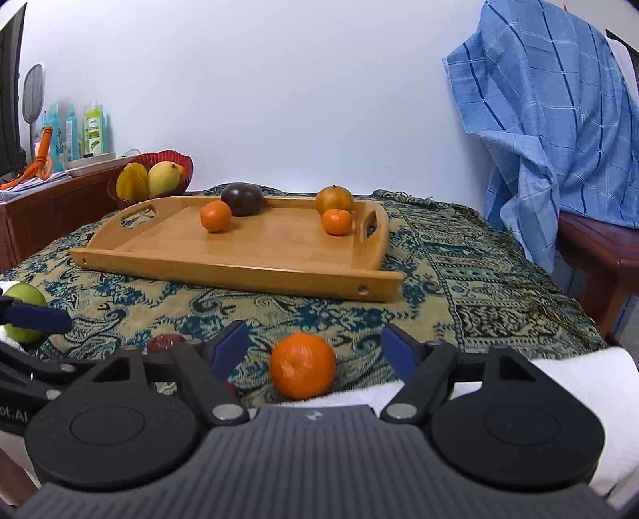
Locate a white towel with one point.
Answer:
[579,359]

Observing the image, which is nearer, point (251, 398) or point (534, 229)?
point (251, 398)

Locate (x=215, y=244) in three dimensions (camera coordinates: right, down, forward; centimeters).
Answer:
(-11.9, -1.2, 33.9)

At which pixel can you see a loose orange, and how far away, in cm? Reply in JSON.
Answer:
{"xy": [302, 365], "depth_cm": 15.8}

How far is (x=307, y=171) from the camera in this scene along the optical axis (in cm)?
76.5

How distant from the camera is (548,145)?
478 millimetres

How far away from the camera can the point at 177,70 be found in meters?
0.688

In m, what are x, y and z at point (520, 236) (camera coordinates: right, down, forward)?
(0.409, -0.037, 0.495)

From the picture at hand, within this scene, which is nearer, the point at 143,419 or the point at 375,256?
the point at 143,419

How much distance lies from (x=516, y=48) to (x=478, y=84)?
0.155m

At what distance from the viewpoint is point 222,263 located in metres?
0.251

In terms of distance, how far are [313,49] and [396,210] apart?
0.485m

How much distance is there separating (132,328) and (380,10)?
2.772ft

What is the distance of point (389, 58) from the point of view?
24.45 inches

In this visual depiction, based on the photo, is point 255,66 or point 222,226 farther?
point 255,66

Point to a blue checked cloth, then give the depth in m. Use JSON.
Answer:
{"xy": [551, 120], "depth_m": 0.474}

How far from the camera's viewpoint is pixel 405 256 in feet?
1.068

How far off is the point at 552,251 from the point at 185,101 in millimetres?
997

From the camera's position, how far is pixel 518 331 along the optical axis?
207 millimetres

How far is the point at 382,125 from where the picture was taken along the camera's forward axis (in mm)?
694
